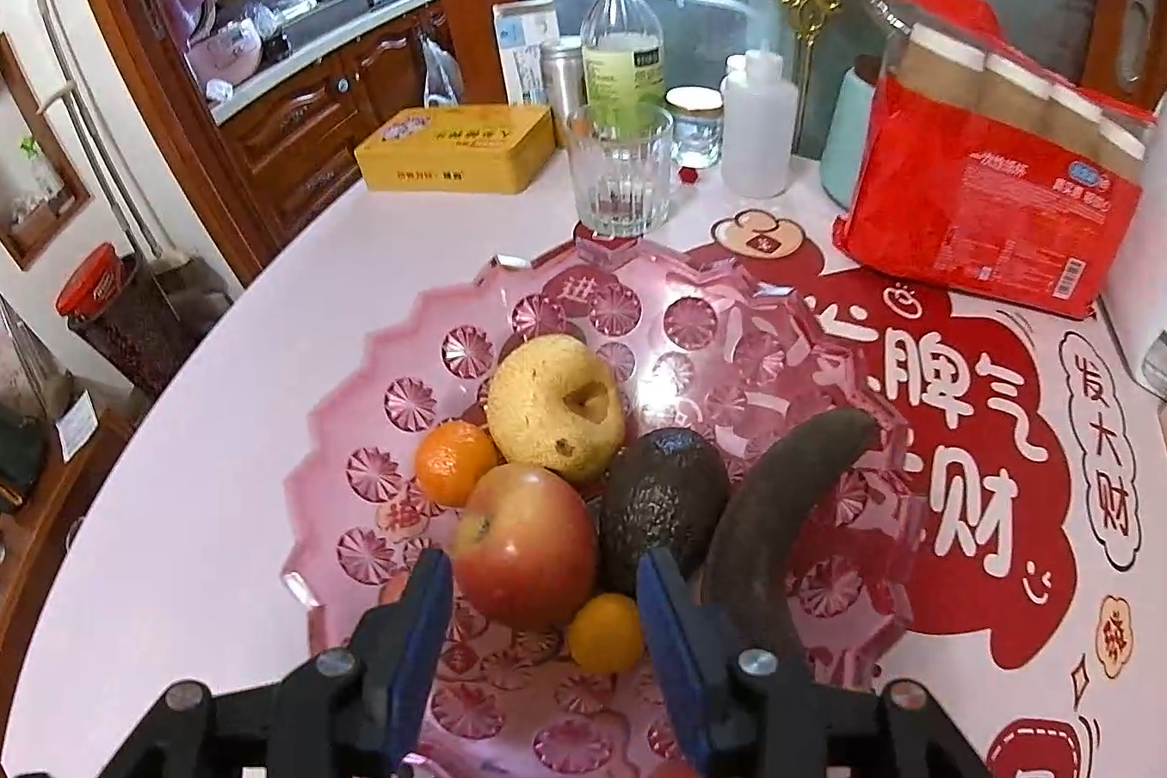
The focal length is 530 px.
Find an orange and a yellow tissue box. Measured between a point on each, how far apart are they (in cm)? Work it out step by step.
Orange: at (453, 455), depth ≈ 23.6 cm
Yellow tissue box: at (472, 148), depth ≈ 41.7 cm
Difference across the image ≈ 25.9 cm
Depth difference = 41.7 - 23.6 = 18.1 cm
Distance = sqrt(difference across the image^2 + depth difference^2) = sqrt(25.9^2 + 18.1^2) = 31.6 cm
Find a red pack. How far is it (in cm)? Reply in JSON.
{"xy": [965, 199], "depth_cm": 25.2}
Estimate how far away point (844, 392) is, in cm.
21.7
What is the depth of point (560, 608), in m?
0.202
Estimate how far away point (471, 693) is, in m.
0.189
